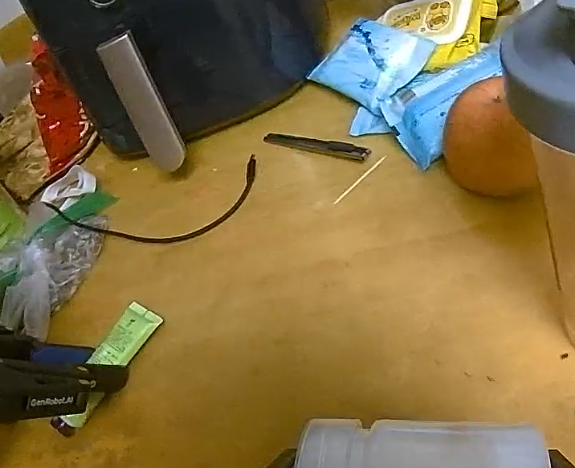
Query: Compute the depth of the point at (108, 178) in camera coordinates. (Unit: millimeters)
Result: 646mm.
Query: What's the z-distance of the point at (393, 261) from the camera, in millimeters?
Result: 387mm.
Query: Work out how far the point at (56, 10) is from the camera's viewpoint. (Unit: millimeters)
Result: 506mm.
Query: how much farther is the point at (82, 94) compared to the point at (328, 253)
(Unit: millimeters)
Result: 169mm.
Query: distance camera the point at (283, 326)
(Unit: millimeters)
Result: 389mm.
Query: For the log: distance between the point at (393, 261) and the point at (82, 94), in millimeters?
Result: 383mm.
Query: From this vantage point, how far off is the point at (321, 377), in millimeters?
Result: 349mm.
